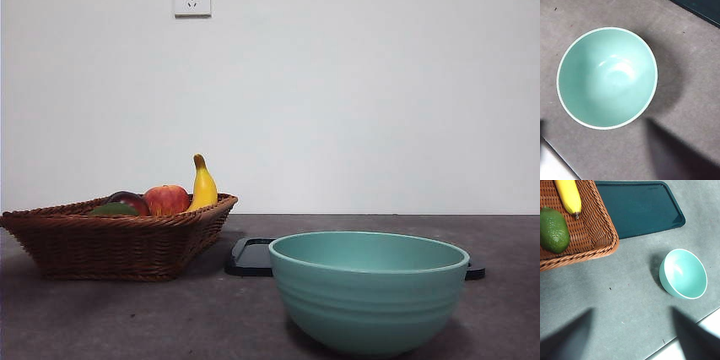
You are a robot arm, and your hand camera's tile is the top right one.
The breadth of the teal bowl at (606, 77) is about 117 mm.
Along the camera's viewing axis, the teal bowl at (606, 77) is 356 mm out.
